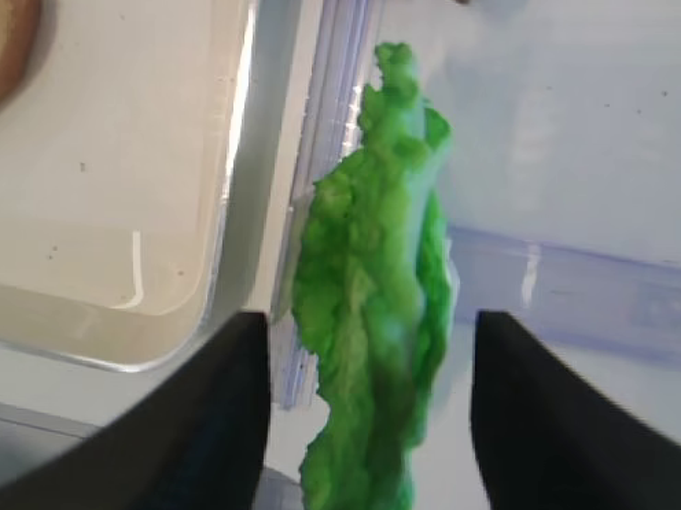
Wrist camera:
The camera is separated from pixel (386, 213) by 110mm.
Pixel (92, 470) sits 72mm from the camera.
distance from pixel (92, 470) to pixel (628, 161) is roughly 192mm
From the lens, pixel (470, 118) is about 216mm away.
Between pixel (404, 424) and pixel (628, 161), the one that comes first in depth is pixel (404, 424).
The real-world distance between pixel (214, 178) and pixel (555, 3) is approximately 124mm.
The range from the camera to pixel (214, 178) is 228mm.
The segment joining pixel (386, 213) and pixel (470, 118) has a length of 118mm.
